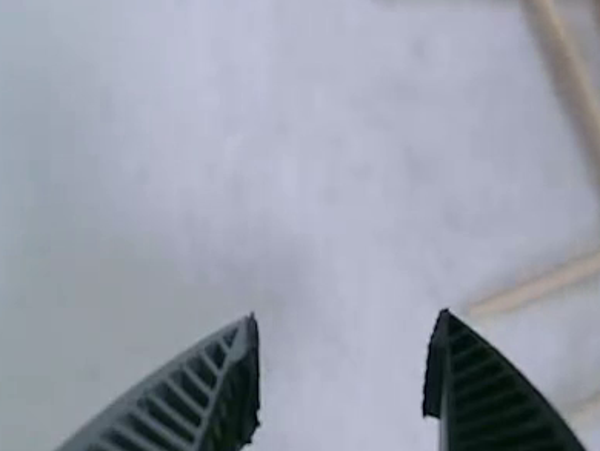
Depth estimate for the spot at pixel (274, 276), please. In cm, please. 19.4 cm
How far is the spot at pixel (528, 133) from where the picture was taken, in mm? 181 mm
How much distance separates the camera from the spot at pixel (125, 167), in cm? 21.1 cm
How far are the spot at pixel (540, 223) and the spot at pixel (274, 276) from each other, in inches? 2.8 in
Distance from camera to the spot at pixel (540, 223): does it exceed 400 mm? no
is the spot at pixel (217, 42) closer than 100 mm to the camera no
